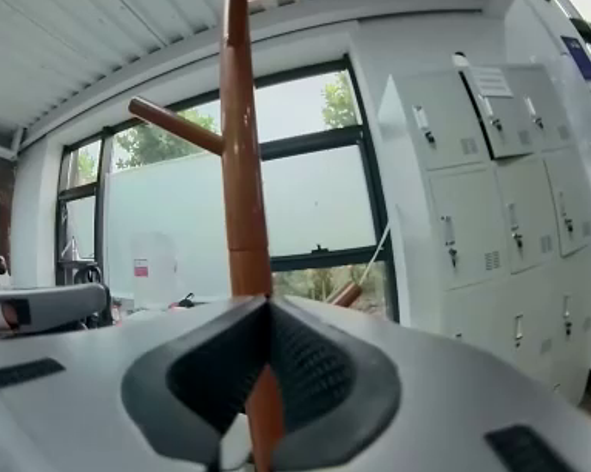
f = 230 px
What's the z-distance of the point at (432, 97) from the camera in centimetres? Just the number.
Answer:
78.3
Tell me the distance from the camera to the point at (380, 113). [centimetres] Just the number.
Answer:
113.2
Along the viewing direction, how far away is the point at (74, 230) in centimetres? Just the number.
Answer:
207.1
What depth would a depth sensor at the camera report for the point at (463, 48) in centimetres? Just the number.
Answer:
115.2
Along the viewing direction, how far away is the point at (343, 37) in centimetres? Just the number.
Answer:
129.7
